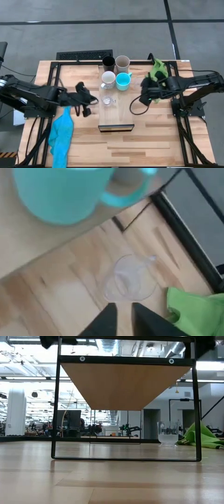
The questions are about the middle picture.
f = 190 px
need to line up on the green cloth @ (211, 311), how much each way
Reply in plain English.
20.8 centimeters to the right and 15.1 centimeters down to line up with the green cloth @ (211, 311).
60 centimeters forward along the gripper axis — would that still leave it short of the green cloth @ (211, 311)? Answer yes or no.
No
